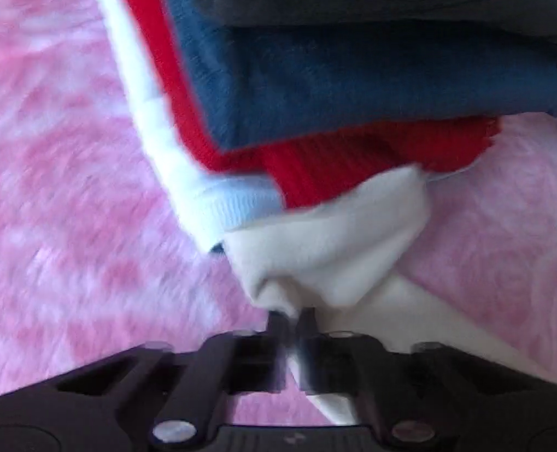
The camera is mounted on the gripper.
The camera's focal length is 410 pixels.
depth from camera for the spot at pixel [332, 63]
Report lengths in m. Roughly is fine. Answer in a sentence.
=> From the viewpoint of this photo, the spot at pixel [332, 63] is 0.12 m away.
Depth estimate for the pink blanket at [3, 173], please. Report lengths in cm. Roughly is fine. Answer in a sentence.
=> The pink blanket at [3, 173] lies at roughly 18 cm from the camera.
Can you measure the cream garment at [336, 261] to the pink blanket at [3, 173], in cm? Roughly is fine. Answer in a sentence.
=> In the real scene, the cream garment at [336, 261] and the pink blanket at [3, 173] are separated by 17 cm, point to point.
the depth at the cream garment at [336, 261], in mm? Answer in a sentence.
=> From the lens, the cream garment at [336, 261] is about 173 mm away.
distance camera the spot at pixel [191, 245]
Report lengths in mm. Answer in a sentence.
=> From the viewpoint of this photo, the spot at pixel [191, 245] is 189 mm away.
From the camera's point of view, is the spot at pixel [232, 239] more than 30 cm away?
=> no
